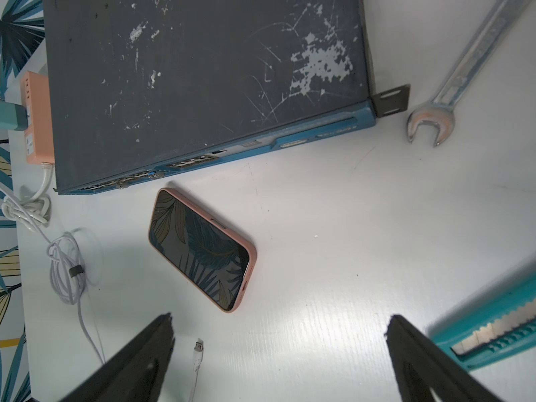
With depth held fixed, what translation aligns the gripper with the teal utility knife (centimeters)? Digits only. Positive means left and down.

[-13.7, 4.0]

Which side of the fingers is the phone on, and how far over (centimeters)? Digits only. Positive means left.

7.0

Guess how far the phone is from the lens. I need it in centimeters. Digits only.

23.8

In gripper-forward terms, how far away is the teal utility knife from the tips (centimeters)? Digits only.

2.9

